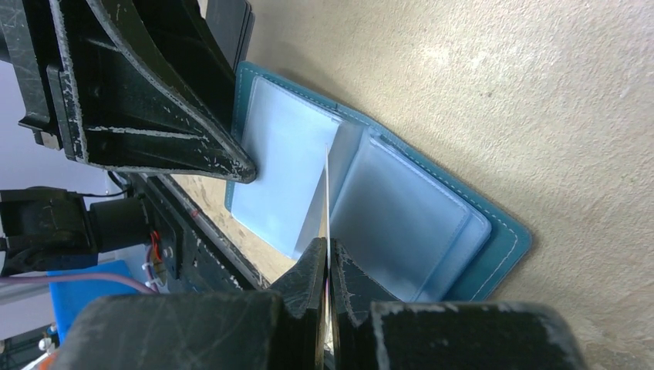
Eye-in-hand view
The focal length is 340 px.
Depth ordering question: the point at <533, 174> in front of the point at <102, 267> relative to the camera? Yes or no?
Yes.

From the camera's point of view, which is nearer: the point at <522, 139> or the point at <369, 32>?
The point at <522, 139>.

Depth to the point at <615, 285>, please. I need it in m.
0.100 m.

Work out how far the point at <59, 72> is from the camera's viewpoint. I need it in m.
0.135 m.

